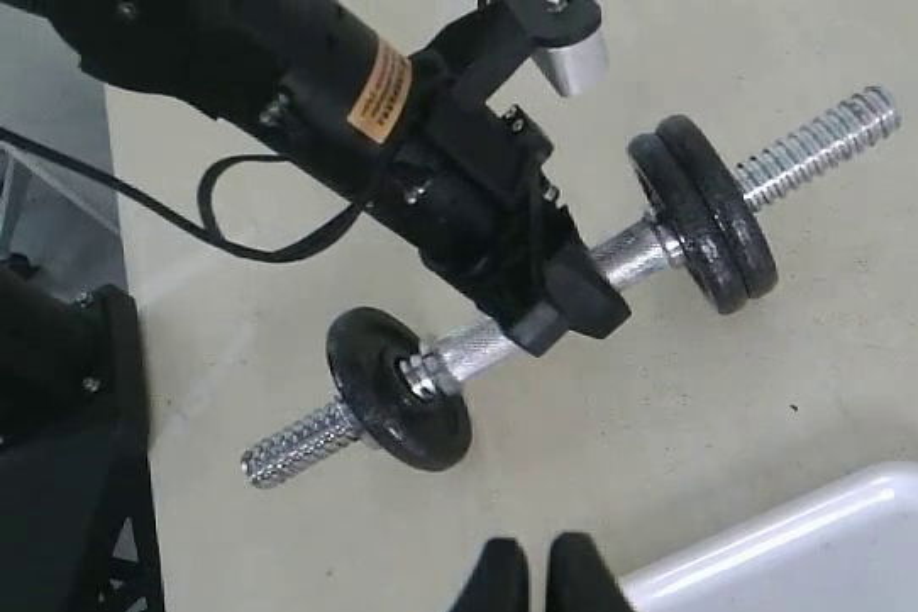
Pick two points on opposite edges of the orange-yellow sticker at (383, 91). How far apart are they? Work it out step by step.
True size ≈ 3.2 cm
Opposite edges: (365, 136), (399, 53)
Size in the image = √((399 - 365)² + (136 - 53)²) = 90 px
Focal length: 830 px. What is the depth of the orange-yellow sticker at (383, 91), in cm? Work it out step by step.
Depth = focal length · true size / size in the image = 830 · 3.2 / 90 = 29.5 cm
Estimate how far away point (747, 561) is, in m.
0.37
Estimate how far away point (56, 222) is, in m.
1.48
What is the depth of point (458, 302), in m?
0.50
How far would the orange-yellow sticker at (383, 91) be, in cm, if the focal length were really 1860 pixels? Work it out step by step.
Depth = focal length · true size / size in the image = 1860 · 3.2 / 90 = 66.1 cm
